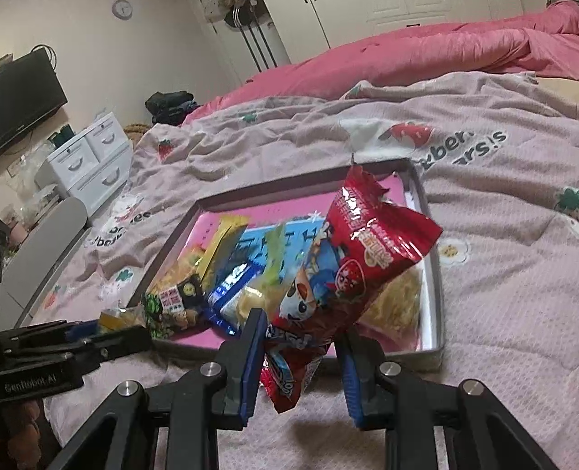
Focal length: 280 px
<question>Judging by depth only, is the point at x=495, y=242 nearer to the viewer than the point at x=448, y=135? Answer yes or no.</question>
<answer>yes</answer>
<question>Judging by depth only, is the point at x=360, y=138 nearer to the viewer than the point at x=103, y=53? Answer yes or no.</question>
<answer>yes</answer>
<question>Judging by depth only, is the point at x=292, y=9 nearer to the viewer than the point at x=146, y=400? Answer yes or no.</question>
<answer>no</answer>
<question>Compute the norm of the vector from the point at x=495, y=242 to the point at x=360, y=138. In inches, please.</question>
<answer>approximately 10.0 inches</answer>
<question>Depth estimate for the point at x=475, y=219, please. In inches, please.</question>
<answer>approximately 8.4 inches</answer>
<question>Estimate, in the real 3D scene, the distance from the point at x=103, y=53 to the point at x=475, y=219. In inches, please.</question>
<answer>approximately 98.4 inches</answer>
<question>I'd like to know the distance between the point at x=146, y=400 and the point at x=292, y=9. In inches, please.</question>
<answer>approximately 108.9 inches</answer>
